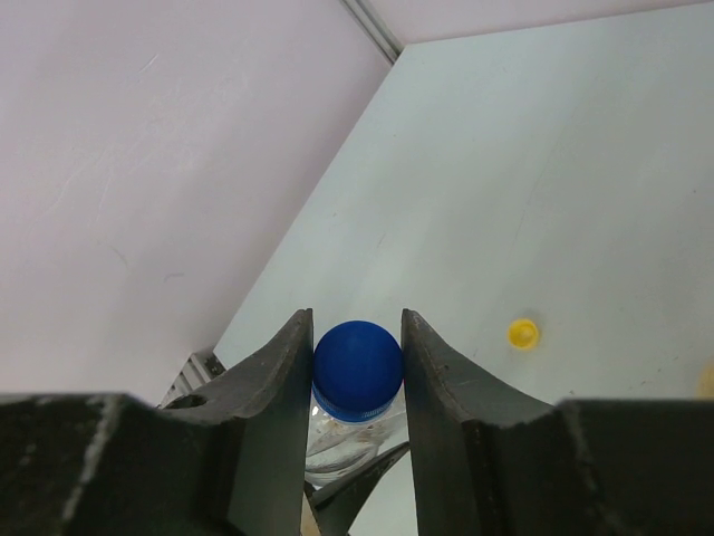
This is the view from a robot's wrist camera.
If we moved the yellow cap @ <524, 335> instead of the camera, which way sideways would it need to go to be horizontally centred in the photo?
Left
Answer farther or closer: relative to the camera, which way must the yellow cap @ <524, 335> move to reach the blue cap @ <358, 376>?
Closer
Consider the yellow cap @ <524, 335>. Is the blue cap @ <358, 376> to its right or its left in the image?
Left
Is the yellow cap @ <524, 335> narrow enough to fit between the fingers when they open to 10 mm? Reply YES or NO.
NO
